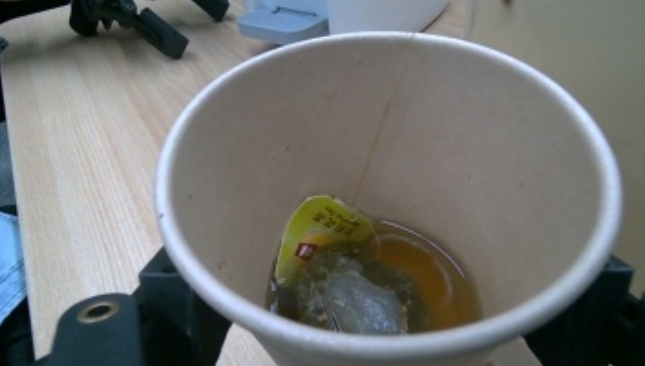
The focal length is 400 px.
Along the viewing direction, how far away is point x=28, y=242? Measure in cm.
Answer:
20.3cm
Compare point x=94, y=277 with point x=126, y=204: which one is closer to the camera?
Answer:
point x=94, y=277
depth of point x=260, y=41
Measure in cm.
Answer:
35.4cm
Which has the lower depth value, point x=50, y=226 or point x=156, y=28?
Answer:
point x=50, y=226
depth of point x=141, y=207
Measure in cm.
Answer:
21.3cm
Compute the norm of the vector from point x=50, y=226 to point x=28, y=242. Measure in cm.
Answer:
1.2cm
